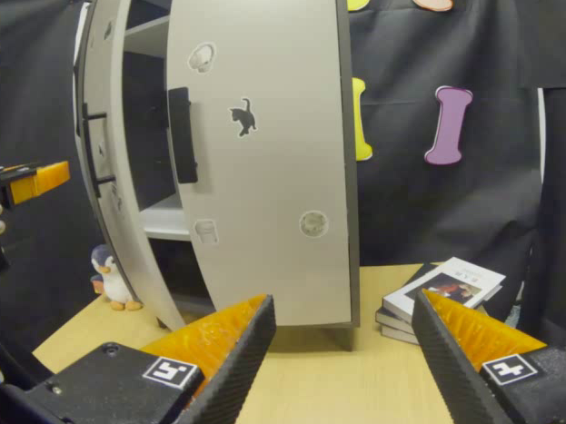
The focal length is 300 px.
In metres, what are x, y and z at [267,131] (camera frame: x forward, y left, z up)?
(0.379, 0.023, 0.122)

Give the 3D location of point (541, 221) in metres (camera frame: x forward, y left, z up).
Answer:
(0.699, -0.859, -0.067)

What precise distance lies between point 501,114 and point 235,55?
877 millimetres

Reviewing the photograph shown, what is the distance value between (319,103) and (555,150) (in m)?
0.770

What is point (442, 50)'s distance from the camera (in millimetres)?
694

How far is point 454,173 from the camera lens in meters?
0.840

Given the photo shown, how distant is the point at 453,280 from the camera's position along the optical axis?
566 millimetres

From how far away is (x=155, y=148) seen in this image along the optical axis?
68.6 centimetres

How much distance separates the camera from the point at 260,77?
1.155 ft

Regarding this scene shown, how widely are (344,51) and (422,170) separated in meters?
0.666

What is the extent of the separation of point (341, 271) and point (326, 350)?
0.267 m

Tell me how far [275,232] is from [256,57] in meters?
0.287

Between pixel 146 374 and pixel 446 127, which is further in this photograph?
pixel 446 127

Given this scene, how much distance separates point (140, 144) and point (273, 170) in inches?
16.49

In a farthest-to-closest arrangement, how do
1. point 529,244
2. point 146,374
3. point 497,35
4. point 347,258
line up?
point 529,244
point 497,35
point 347,258
point 146,374

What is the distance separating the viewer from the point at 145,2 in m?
0.497

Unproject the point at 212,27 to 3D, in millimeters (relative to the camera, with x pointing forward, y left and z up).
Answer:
(326, 116, 287)

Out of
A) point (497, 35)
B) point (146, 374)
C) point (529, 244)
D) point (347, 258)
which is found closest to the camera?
point (146, 374)

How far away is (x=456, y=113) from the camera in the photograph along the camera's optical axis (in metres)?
0.763

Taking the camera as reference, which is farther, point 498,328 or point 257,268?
point 257,268

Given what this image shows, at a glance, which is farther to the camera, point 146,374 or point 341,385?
point 341,385

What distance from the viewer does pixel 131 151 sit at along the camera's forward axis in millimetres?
596

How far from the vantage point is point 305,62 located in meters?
0.338
